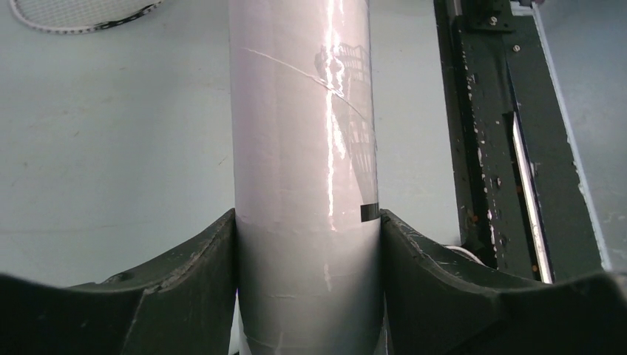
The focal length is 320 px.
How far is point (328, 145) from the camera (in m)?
0.109
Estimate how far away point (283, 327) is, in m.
0.107
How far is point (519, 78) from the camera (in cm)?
43.2
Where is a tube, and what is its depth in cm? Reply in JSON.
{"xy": [301, 86], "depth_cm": 10.9}
